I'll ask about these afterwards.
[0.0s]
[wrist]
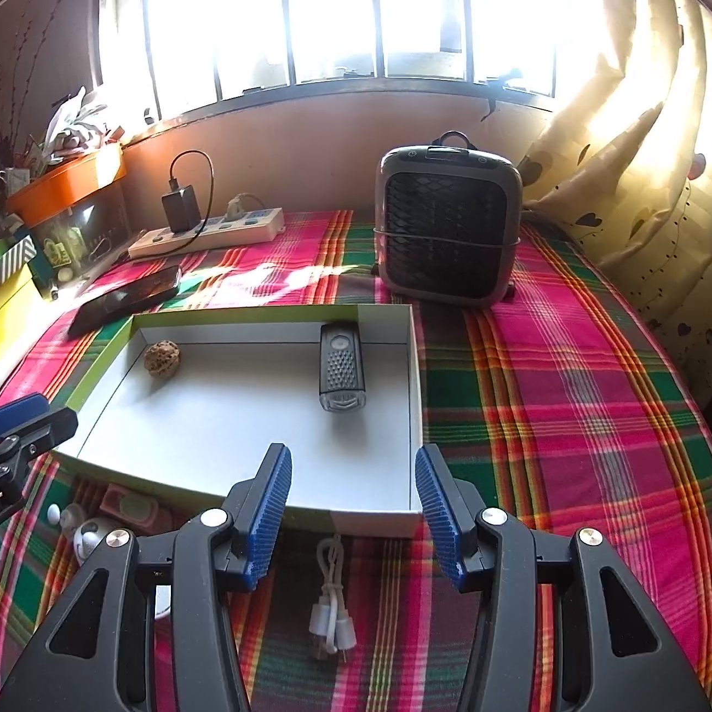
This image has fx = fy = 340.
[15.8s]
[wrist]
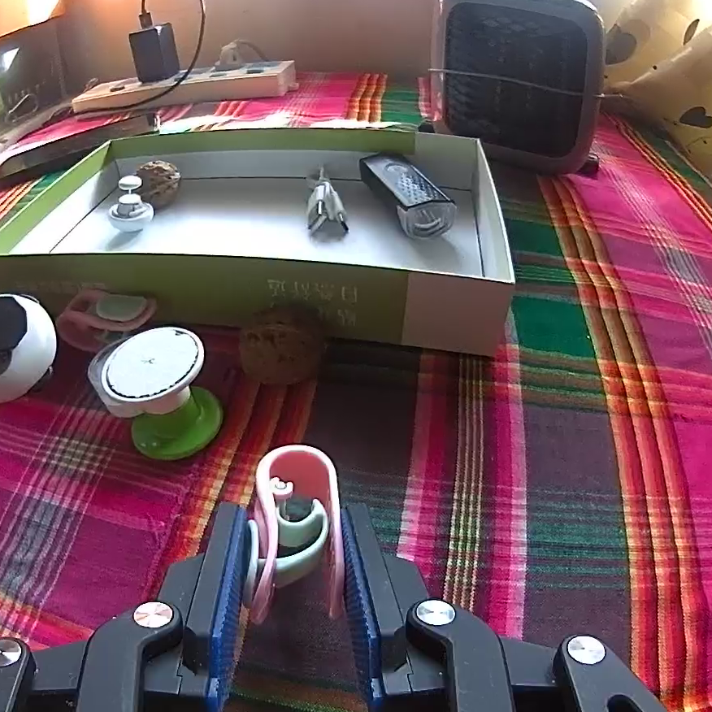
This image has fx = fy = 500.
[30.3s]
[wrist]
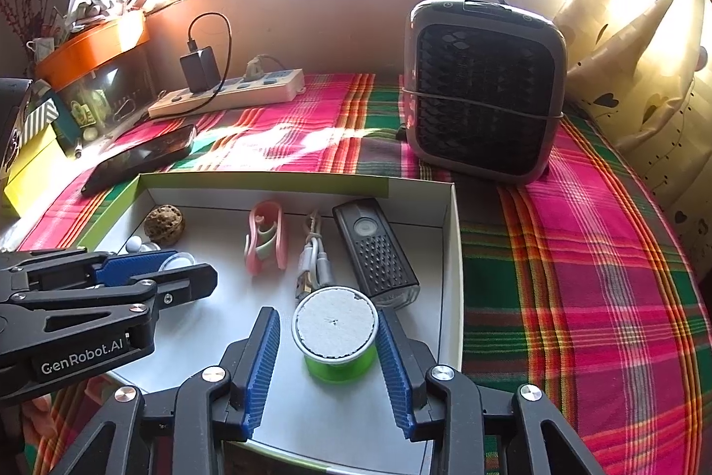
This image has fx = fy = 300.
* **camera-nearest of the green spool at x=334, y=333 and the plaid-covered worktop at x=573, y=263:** The green spool
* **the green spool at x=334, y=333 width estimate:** 3.2 centimetres
